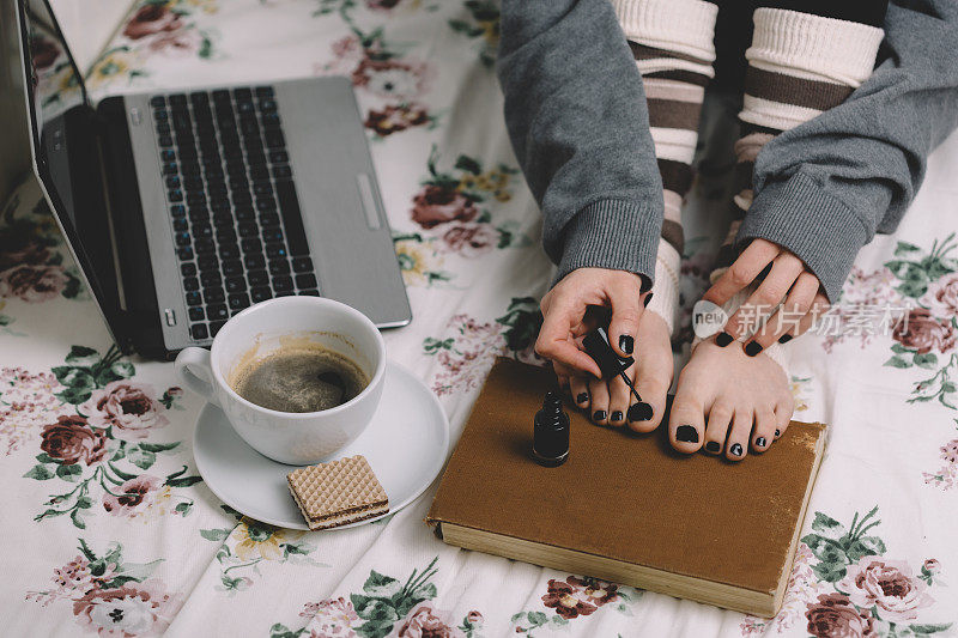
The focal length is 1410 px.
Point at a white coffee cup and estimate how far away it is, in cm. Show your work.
Pixel: (270, 338)
Edge pixels: (174, 366), (382, 378)
Apparent span = sqrt((382 - 174)^2 + (378 - 366)^2) = 208 px
Actual span ≈ 13.7 cm
Depth = focal length * actual span / apparent span = 1410 * 13.7 / 208 = 92.9 cm
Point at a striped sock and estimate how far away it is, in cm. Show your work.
Pixel: (790, 92)
Edge pixels: (711, 279), (824, 18)
Apparent span = sqrt((824 - 711)^2 + (279 - 18)^2) = 284 px
Actual span ≈ 22.0 cm
Depth = focal length * actual span / apparent span = 1410 * 22.0 / 284 = 109.2 cm
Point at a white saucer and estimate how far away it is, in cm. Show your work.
Pixel: (382, 445)
Edge pixels: (202, 477), (447, 431)
Apparent span = sqrt((447 - 202)^2 + (477 - 431)^2) = 249 px
Actual span ≈ 16.8 cm
Depth = focal length * actual span / apparent span = 1410 * 16.8 / 249 = 95.1 cm
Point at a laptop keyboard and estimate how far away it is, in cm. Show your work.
Pixel: (231, 201)
Edge pixels: (212, 91), (246, 307)
Apparent span = sqrt((246 - 212)^2 + (307 - 91)^2) = 219 px
Actual span ≈ 17.1 cm
Depth = focal length * actual span / apparent span = 1410 * 17.1 / 219 = 110.1 cm
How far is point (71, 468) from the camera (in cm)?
97.2
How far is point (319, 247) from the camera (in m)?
1.074
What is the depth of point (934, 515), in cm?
94.5
